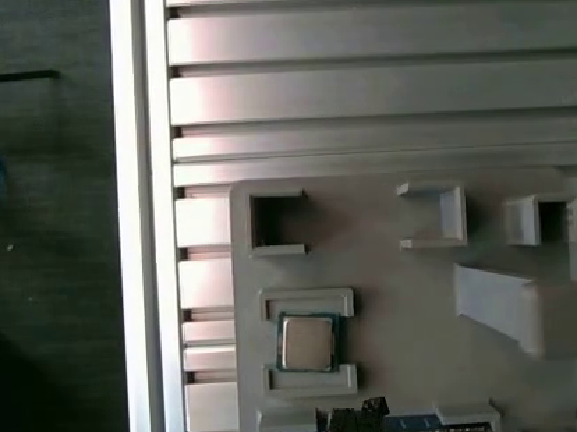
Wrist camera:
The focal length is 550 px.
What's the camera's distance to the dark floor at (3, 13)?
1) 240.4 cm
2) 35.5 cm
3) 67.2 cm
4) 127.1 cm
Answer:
4) 127.1 cm
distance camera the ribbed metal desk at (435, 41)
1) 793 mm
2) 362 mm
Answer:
2) 362 mm
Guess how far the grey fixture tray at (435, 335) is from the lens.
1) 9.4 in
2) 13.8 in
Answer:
2) 13.8 in
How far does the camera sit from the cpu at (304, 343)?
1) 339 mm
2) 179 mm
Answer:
1) 339 mm
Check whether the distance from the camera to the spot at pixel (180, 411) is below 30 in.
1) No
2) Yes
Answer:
2) Yes
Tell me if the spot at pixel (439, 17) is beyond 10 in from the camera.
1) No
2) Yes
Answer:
2) Yes
